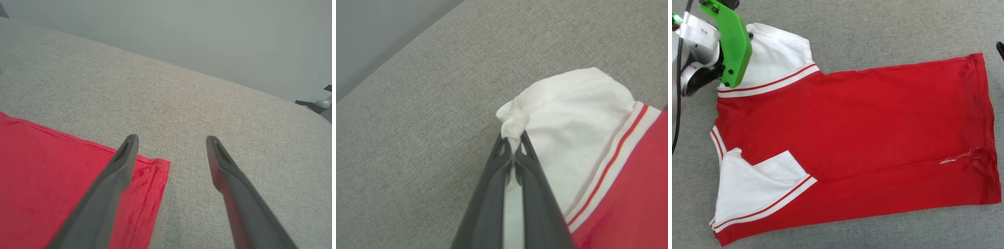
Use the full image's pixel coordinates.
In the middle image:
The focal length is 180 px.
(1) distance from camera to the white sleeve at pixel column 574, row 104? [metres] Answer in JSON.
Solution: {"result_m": 0.133}
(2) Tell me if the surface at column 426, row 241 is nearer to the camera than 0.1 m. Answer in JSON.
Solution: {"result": false}
